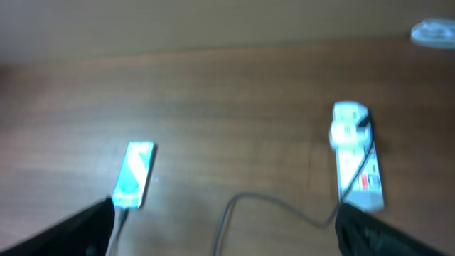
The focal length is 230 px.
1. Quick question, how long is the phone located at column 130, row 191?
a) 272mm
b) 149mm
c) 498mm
b)
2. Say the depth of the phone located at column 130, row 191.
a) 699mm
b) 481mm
b)
